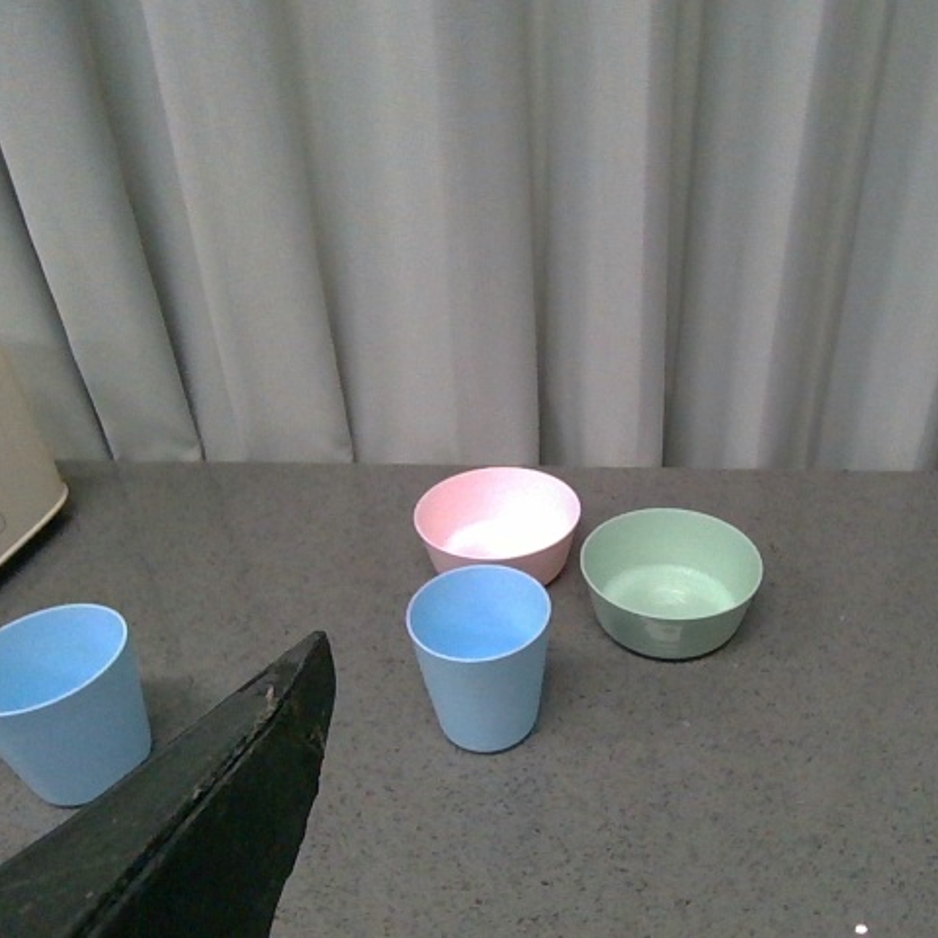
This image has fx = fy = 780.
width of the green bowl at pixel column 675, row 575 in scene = 11.3 cm
